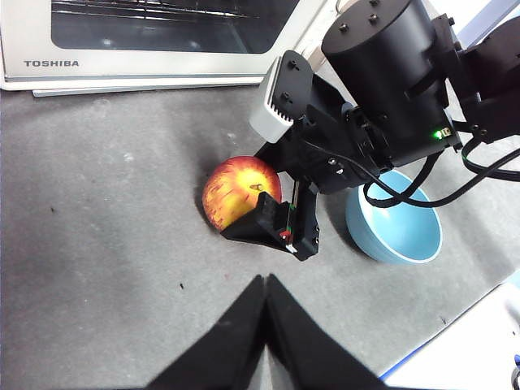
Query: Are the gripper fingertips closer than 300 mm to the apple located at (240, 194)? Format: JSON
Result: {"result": true}
